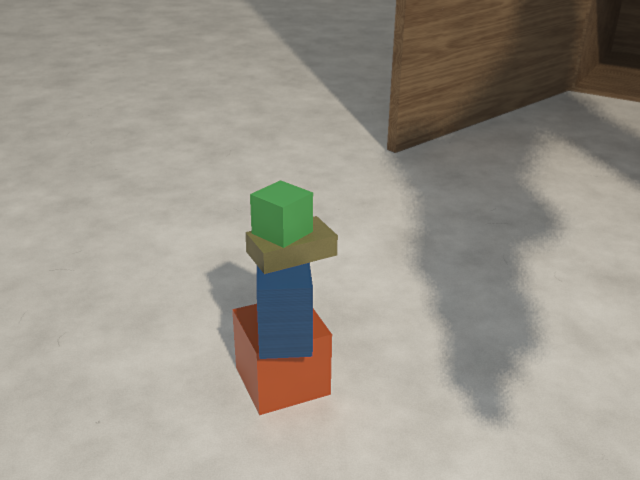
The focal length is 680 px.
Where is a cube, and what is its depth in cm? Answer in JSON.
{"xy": [281, 213], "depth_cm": 37.7}
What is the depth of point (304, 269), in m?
0.394
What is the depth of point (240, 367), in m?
0.453
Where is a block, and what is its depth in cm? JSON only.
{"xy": [295, 251], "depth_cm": 39.2}
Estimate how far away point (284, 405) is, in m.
0.432
